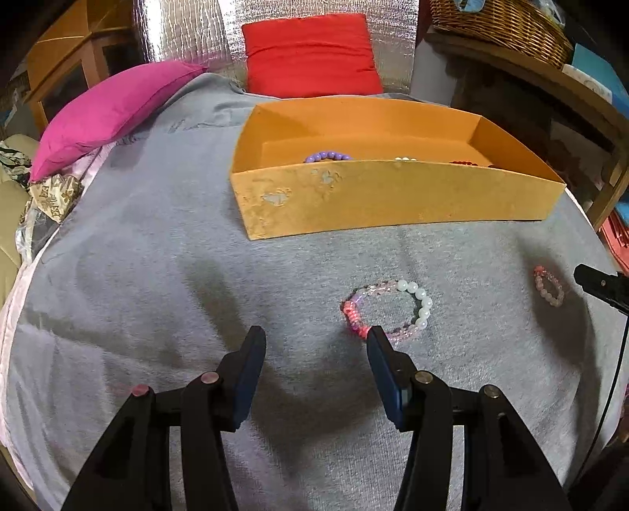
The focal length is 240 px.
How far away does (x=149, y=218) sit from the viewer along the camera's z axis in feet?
0.729

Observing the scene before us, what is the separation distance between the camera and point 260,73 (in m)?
0.508

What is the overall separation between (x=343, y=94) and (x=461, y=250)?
592 millimetres

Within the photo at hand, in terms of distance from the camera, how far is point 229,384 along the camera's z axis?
0.242 ft

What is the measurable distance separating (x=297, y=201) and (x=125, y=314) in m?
0.169

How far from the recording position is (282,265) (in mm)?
175

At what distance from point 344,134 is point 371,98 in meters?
0.067

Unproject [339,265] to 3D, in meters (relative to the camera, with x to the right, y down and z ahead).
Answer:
(0.018, -0.003, 0.172)

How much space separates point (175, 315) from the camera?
0.512 ft

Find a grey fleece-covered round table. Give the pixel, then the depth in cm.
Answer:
[157, 254], 19.0 cm

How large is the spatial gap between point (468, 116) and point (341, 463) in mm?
458

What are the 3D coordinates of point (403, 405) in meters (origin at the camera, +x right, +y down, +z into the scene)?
(0.030, 0.046, 0.068)

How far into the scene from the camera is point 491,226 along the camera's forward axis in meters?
0.193

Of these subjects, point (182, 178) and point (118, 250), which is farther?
point (182, 178)

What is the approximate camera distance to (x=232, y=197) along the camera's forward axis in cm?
22.9

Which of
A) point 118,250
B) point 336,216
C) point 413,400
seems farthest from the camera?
point 118,250

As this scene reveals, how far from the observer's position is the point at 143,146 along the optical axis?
330 millimetres

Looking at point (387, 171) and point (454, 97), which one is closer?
point (387, 171)
